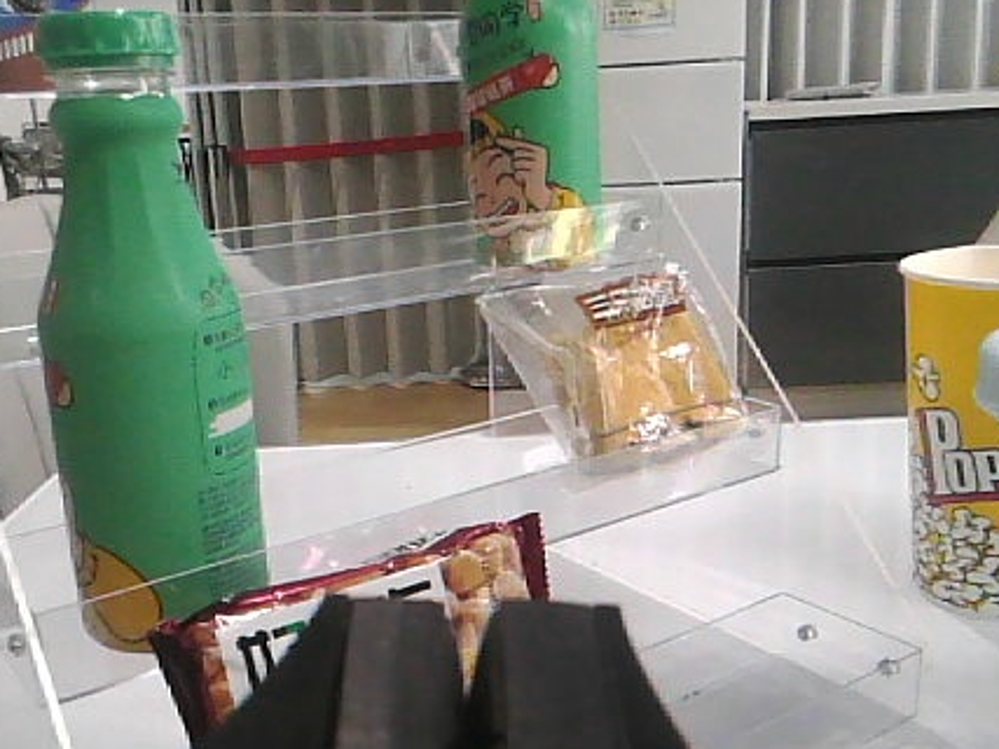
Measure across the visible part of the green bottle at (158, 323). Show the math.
Real size ≈ 6.4 cm
Edge pixels: (38, 342), (241, 311)
Size in pixels = sqrt((241 - 38)^2 + (342 - 311)^2) = 205 px
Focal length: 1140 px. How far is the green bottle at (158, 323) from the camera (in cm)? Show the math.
Depth = focal length * real size / size in pixels = 1140 * 6.4 / 205 = 35.6 cm
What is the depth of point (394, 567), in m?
0.380
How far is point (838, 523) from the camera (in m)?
0.731
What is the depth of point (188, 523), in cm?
37.6
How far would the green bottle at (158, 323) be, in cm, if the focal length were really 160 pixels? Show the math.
Depth = focal length * real size / size in pixels = 160 * 6.4 / 205 = 5.0 cm
